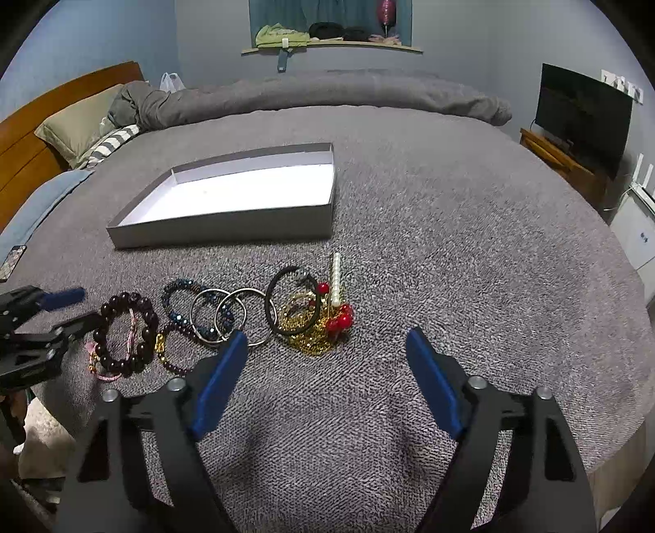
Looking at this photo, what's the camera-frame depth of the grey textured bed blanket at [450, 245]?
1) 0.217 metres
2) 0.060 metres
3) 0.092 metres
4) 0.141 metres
1
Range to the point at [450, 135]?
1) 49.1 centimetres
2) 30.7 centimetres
1
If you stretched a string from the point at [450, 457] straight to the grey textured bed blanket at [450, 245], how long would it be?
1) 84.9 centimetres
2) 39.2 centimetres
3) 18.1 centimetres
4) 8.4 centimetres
3
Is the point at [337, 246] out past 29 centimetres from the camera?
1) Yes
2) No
2
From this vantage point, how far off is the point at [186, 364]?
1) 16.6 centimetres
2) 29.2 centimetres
1
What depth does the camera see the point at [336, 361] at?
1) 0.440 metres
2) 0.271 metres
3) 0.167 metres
3
